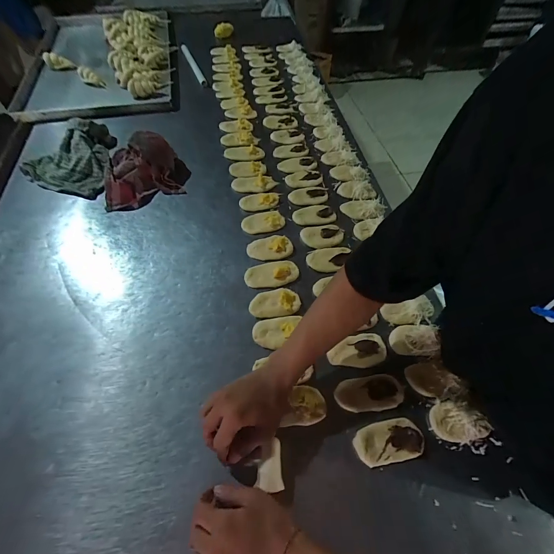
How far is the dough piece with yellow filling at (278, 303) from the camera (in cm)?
54.1
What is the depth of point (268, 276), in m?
0.571
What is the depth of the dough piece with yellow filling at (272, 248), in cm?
60.5
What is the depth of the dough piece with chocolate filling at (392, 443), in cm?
41.9
